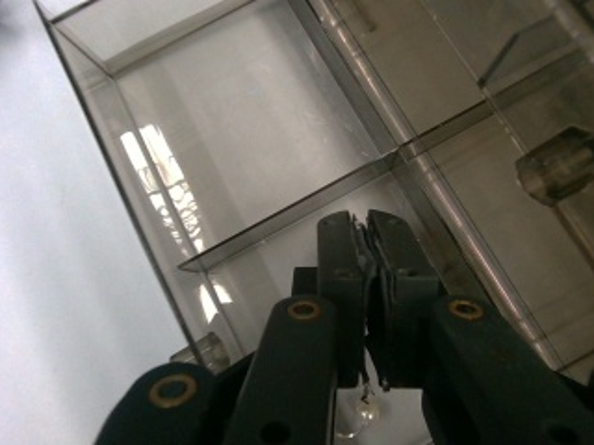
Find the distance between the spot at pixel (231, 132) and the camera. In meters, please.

about 0.129 meters

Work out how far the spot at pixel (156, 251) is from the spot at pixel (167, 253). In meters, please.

about 0.004 meters

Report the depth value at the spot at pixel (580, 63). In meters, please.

about 0.059 meters

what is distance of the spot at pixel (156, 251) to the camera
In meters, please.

about 0.125 meters

